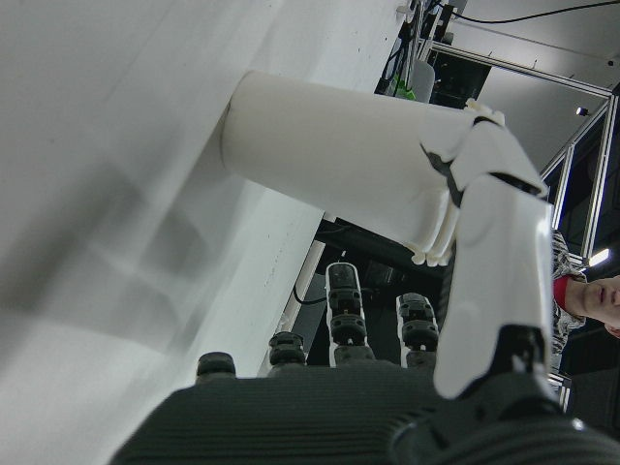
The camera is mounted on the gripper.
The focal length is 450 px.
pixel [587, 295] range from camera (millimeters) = 1289
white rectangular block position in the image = Not in frame.
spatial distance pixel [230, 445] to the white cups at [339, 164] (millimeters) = 138
